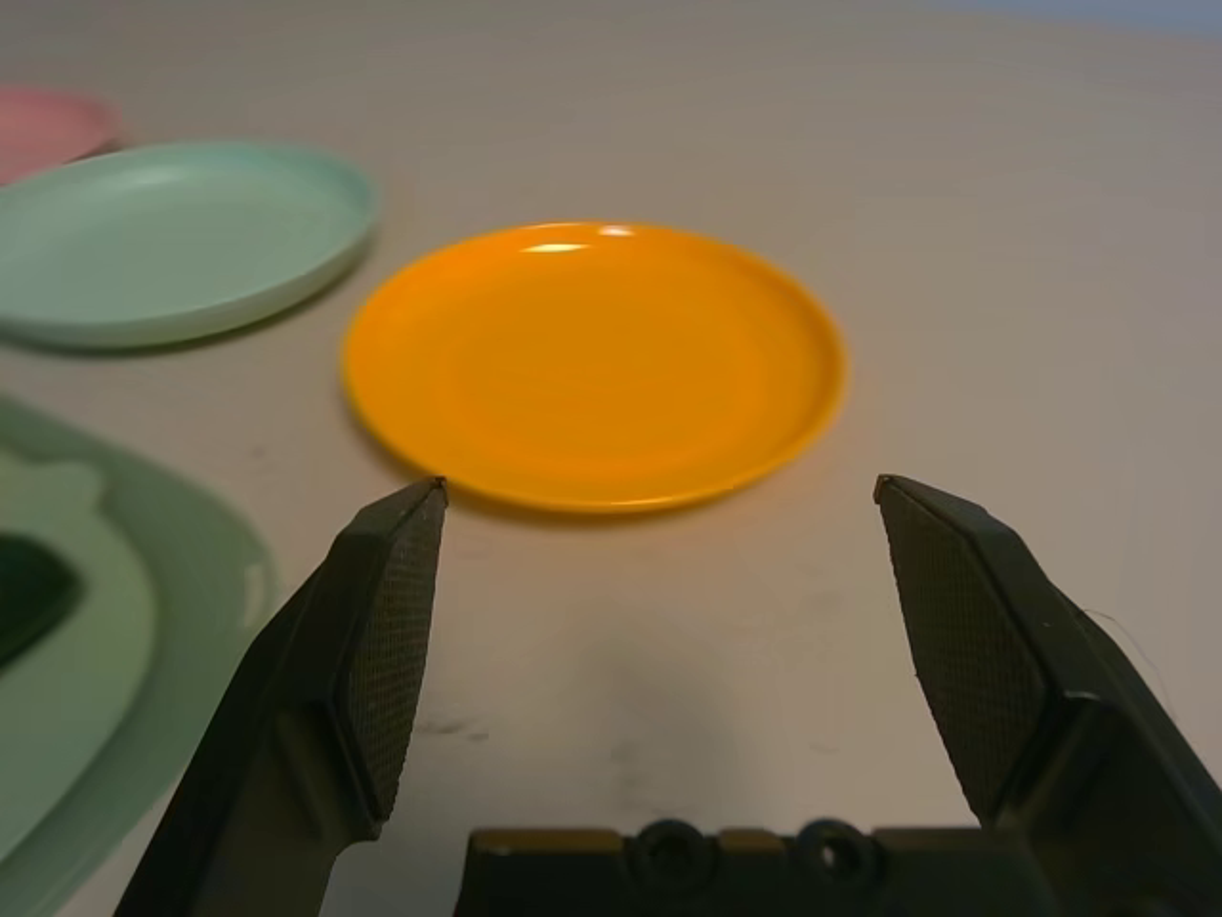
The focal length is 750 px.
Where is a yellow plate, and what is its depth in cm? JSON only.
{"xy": [579, 367], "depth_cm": 30.5}
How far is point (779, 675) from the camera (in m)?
0.211
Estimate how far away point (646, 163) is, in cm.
45.8
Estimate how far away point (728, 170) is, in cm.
45.2
